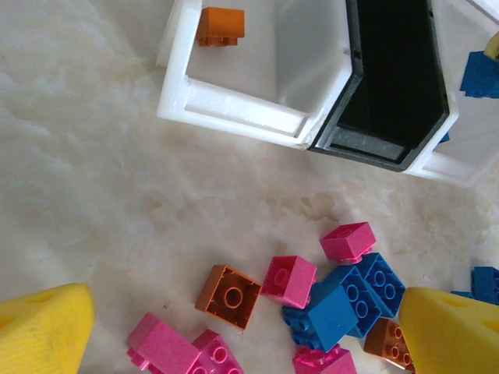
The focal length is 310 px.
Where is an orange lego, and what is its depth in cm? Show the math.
Position in the image: (229, 294)
Edge pixels: (205, 284), (253, 305)
Apparent size = sqrt((253 - 205)^2 + (305 - 284)^2) = 52 px
Real size ≈ 3.5 cm
Distance from the camera = focal length * real size / apparent size = 310 * 3.5 / 52 = 20.9 cm
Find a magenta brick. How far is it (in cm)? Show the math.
Position in the image: (309, 361)
Edge pixels: (293, 359), (352, 359)
Apparent size = 352 - 293 = 59 px
Real size ≈ 4.2 cm
Distance from the camera = focal length * real size / apparent size = 310 * 4.2 / 59 = 22.1 cm
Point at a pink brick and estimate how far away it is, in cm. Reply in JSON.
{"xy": [290, 278], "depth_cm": 21.1}
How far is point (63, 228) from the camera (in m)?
0.180
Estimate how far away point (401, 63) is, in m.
0.303
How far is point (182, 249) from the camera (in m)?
0.211
